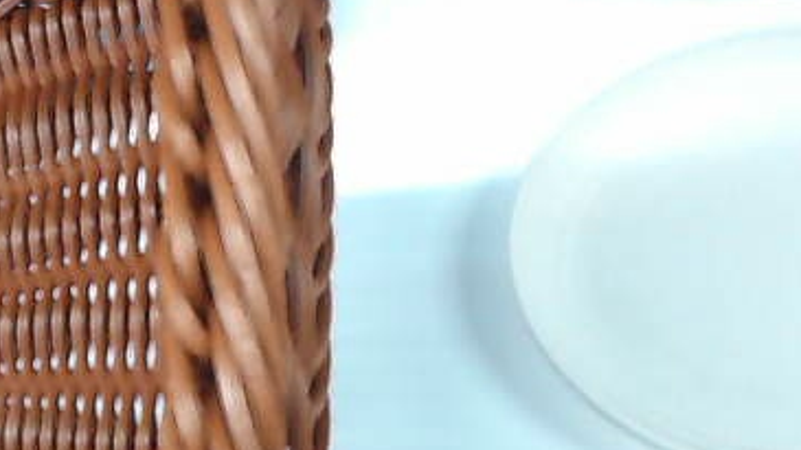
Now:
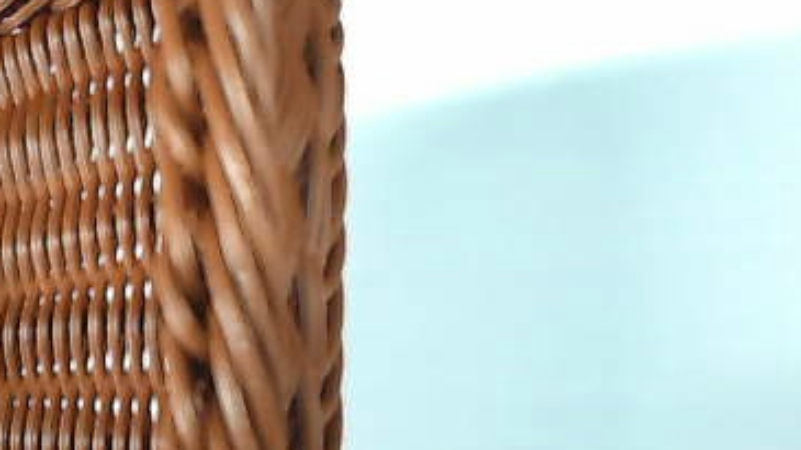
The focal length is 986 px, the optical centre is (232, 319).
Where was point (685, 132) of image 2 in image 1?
hidden
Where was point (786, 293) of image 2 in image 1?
hidden
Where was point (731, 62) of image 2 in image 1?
hidden
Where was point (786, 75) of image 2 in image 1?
hidden
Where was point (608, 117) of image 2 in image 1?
hidden
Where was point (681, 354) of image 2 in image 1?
hidden
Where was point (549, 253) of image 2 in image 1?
hidden
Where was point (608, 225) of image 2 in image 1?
hidden
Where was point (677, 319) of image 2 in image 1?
hidden
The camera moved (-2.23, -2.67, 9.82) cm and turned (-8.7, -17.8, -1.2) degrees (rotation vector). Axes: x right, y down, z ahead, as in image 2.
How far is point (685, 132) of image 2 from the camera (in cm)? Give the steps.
Match in image 1: hidden, so can't triangulate
Depth by eye ≈ 34.5 cm
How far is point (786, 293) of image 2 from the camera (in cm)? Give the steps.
Match in image 1: hidden, so can't triangulate
Depth by eye ≈ 30.2 cm
